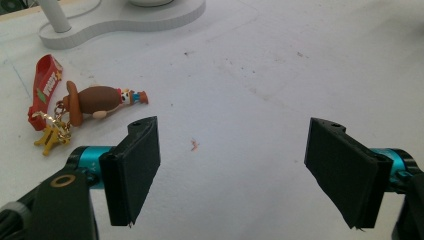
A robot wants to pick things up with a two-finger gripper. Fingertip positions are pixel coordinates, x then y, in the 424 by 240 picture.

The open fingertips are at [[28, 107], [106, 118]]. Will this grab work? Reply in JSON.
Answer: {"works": false, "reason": "slips"}

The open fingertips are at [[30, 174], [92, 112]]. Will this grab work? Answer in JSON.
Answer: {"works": false, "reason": "finger_hits_object"}

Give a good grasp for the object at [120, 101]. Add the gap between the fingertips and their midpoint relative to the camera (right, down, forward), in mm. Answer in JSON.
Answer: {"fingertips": [[16, 154], [95, 85]], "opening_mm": 90, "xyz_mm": [-138, -4, 198]}

